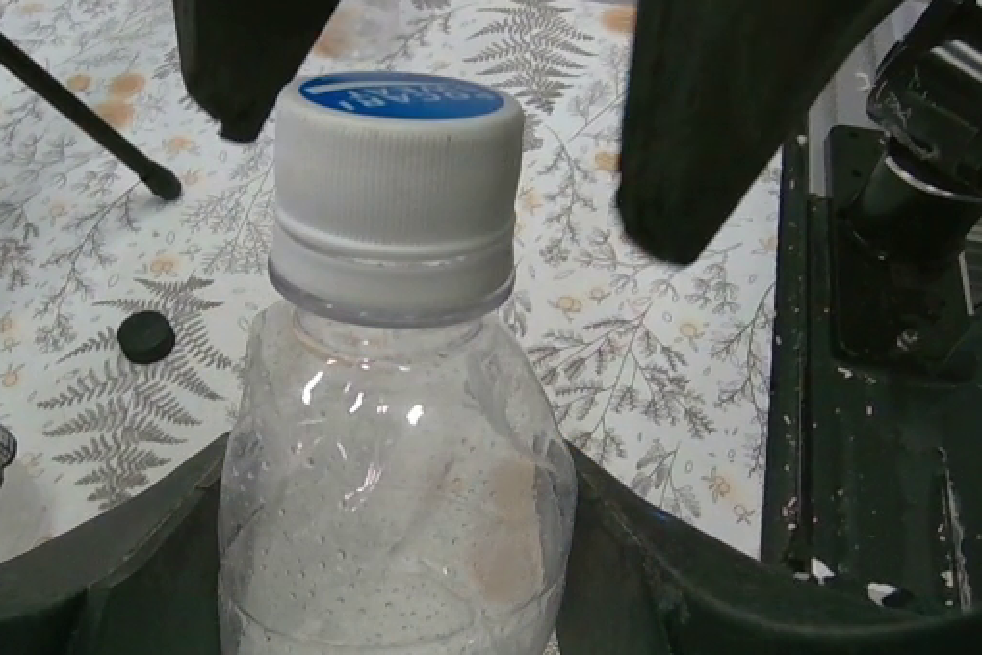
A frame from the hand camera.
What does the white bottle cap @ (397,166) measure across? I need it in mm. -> My estimate is 28 mm.
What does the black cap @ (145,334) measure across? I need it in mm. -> My estimate is 29 mm.
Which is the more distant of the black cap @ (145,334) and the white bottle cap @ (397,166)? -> Probably the black cap.
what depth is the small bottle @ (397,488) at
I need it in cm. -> 9.7 cm from the camera.
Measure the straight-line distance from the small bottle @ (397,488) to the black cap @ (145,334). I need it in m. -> 0.354 m
